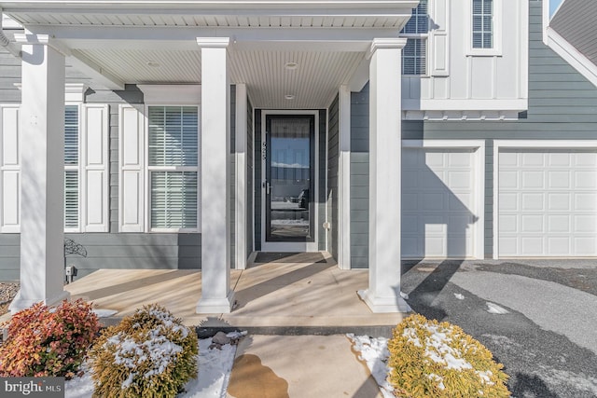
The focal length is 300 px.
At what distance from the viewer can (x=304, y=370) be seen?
2.07m

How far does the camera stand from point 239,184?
4391mm

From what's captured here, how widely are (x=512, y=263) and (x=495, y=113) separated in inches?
94.4

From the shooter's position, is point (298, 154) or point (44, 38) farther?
point (298, 154)

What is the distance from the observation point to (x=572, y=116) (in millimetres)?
4926

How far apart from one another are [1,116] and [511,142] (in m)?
7.61

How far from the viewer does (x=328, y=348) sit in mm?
2352

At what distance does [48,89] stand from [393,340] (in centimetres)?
346

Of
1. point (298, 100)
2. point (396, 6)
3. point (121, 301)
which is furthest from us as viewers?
point (298, 100)

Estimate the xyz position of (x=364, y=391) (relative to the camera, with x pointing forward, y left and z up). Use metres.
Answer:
(1.86, -0.40, -1.18)

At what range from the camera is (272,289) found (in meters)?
3.36

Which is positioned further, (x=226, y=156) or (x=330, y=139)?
(x=330, y=139)

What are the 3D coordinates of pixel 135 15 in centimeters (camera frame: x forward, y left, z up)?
(257, 138, 156)

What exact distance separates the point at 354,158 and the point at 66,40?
3456mm

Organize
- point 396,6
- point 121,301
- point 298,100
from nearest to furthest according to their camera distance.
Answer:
point 396,6
point 121,301
point 298,100

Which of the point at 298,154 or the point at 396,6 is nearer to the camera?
the point at 396,6

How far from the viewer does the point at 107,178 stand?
4.27 meters

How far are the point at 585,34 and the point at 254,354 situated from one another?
6.64 metres

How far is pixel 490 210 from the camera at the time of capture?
16.3 ft

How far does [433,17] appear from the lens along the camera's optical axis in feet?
15.6

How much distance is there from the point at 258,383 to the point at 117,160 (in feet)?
12.3

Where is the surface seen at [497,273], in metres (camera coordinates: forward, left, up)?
(4.23, -2.78, -1.04)

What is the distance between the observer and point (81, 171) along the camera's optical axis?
4.24 meters
